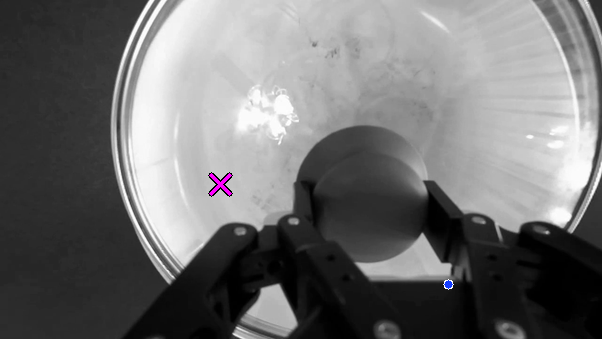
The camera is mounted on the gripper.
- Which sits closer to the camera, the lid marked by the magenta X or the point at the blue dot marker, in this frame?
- The point at the blue dot marker is closer to the camera.
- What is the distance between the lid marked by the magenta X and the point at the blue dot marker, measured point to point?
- Approximately 20 cm.
